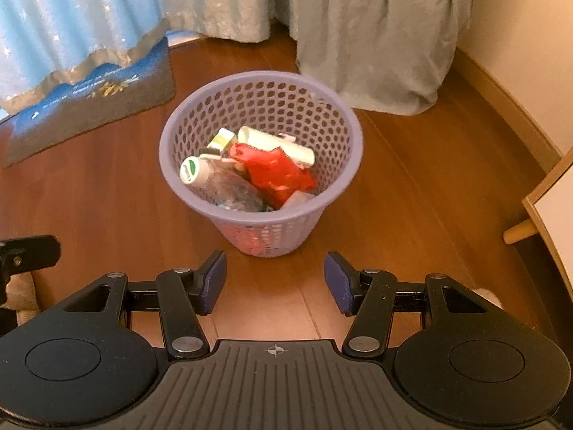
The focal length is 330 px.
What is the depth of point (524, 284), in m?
0.439
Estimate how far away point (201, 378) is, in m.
0.057
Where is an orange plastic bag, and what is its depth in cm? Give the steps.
Location: (275, 174)
Edge pixels: (253, 184), (286, 155)
Span in pixels = √((286 − 253)² + (184 − 155)²) = 44 px
Real span ≈ 5.7 cm
Depth = focal length × real span ÷ span in pixels = 330 × 5.7 ÷ 44 = 42.8 cm
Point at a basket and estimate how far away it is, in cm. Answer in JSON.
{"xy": [272, 102], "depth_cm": 43.8}
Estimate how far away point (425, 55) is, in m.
0.470
